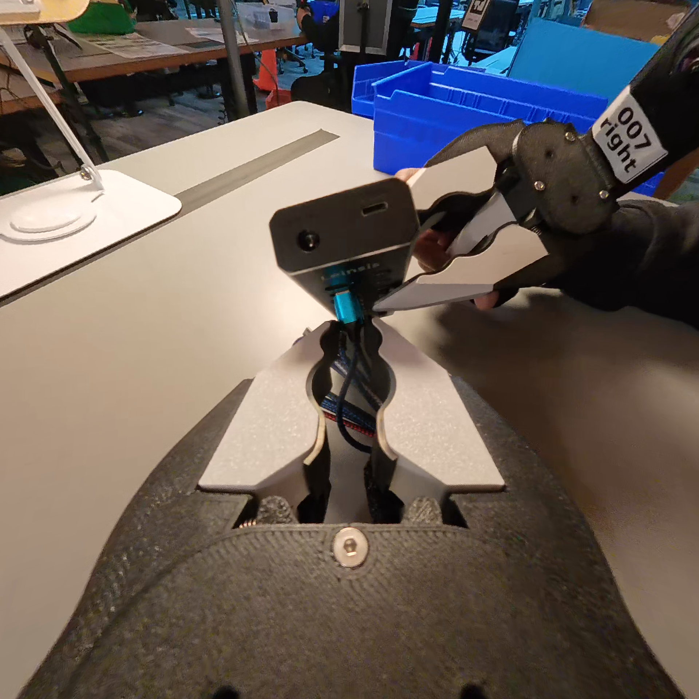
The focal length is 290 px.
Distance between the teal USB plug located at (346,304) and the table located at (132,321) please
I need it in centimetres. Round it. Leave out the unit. 22
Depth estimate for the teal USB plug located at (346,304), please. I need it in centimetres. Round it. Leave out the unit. 13
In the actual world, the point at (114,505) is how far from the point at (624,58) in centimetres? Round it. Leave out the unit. 99
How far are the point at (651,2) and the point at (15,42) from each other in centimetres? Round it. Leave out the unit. 212
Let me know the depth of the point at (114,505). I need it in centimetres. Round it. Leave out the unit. 17
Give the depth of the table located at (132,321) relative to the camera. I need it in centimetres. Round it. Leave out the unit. 25
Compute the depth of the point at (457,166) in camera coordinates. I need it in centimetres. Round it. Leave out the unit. 16
